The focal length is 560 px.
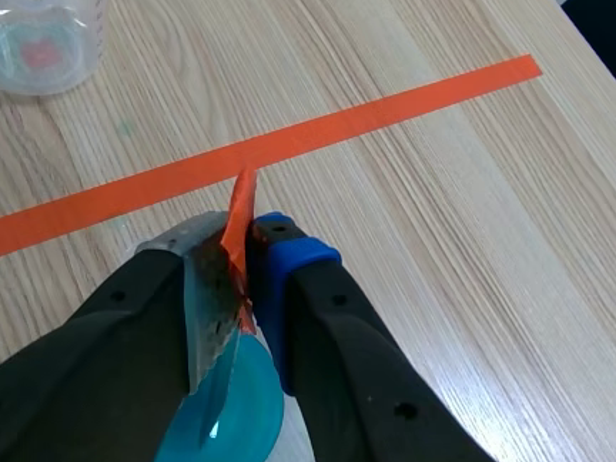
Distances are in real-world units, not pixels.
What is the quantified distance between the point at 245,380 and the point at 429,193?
16.7 cm

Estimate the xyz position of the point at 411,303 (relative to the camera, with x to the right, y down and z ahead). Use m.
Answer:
(0.058, 0.041, 0.317)

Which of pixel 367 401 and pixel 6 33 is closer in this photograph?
pixel 367 401

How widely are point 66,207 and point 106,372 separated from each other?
23.1 cm

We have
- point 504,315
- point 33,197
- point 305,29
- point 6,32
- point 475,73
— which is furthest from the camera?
point 475,73

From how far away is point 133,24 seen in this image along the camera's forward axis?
1.115ft

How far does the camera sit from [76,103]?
0.310 metres

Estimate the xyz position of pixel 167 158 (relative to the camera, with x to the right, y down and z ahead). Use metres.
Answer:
(-0.079, -0.040, 0.311)

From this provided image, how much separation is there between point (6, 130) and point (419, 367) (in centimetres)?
25.6

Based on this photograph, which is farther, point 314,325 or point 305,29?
point 305,29

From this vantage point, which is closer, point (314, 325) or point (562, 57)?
point (314, 325)

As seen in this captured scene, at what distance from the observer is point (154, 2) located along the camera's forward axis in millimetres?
351

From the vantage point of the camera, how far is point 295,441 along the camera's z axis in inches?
10.41

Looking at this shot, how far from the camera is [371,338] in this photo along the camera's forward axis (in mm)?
80

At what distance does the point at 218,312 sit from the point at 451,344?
22.1 cm

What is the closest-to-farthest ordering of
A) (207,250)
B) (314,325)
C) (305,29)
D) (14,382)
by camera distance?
1. (14,382)
2. (314,325)
3. (207,250)
4. (305,29)

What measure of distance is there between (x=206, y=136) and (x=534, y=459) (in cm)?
25.4

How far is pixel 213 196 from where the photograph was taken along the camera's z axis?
0.309 metres

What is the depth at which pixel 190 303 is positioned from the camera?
10.6 cm

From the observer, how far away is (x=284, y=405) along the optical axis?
26.7 centimetres

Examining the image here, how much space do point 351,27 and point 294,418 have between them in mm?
262

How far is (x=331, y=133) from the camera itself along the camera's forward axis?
347 millimetres

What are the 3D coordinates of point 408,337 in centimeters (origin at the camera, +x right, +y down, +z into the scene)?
(5.5, 5.8, 30.8)
